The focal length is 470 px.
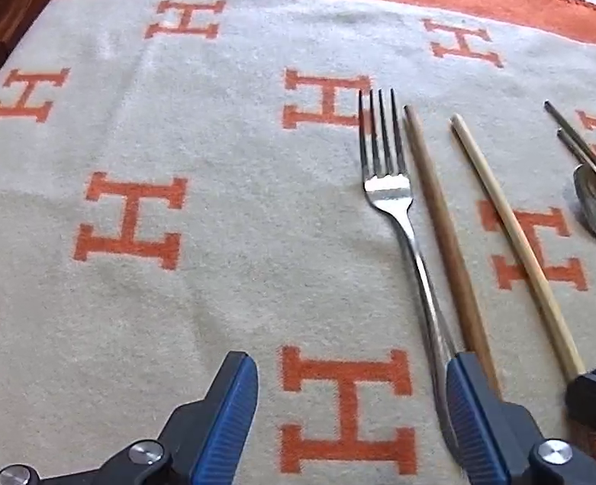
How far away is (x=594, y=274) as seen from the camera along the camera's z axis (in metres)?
0.18

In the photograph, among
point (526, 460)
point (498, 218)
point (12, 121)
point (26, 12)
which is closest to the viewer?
point (526, 460)

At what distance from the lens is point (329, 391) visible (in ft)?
0.52

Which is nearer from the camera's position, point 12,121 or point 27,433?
point 27,433

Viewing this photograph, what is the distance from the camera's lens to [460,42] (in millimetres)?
267

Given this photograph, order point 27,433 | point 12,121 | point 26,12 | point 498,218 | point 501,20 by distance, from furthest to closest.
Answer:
point 26,12 > point 501,20 > point 12,121 > point 498,218 > point 27,433

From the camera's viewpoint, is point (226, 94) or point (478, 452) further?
point (226, 94)

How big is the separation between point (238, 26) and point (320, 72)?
6.6 cm

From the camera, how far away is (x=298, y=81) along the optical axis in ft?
0.78

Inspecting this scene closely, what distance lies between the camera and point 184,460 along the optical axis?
0.263 feet

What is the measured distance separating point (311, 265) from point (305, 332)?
2.8 centimetres

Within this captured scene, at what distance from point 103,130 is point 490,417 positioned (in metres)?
0.21

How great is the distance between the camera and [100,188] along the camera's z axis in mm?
198

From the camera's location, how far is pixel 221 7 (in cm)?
27.4

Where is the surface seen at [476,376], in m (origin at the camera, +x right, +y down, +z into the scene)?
(0.041, 0.032, 0.101)

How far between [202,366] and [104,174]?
101 millimetres

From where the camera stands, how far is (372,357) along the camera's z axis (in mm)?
165

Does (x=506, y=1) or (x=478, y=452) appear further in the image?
(x=506, y=1)

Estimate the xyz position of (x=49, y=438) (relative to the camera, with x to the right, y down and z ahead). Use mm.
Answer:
(-92, 70, 143)

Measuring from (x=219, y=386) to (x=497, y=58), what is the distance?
259 millimetres

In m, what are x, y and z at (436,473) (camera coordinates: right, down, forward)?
(0.046, 0.080, 0.143)

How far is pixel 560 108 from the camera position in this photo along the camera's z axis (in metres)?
0.24

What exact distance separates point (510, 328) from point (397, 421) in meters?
0.06
